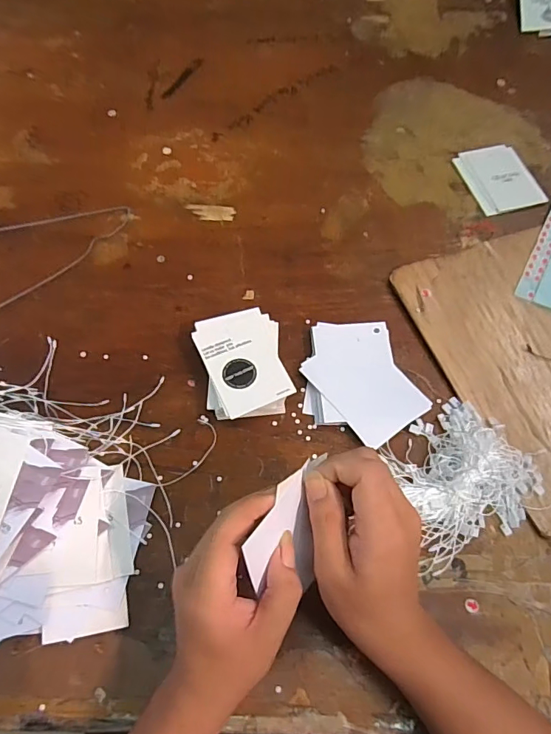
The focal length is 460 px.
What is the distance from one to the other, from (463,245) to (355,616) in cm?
40.0

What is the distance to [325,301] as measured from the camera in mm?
476

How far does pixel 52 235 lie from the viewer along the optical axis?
20.50 inches

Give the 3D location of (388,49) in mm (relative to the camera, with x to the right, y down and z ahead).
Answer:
(147, -400, 673)

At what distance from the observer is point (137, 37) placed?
0.682m

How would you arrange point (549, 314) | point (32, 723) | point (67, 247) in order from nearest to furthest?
point (32, 723)
point (549, 314)
point (67, 247)

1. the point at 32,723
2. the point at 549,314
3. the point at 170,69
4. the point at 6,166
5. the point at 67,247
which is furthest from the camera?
the point at 170,69

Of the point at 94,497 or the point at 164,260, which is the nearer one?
the point at 94,497

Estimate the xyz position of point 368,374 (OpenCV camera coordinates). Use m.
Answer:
(0.084, 0.012, 0.420)

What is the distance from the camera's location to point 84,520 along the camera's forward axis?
0.340 meters

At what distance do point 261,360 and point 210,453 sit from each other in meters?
0.092

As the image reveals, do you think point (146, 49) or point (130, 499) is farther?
point (146, 49)

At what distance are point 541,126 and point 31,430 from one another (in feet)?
2.177

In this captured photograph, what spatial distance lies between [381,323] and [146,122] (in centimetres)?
39.3

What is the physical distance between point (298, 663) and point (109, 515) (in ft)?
0.603

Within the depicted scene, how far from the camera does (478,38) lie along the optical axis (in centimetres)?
68.9

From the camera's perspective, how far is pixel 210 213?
535 mm

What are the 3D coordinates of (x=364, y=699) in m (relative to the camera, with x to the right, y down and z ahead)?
(0.064, 0.240, 0.296)

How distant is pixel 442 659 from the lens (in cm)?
25.9

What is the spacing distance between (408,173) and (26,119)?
46.2 cm

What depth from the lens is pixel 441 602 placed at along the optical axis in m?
0.328

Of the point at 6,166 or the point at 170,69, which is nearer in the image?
the point at 6,166

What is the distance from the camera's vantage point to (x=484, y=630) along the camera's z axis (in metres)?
0.318
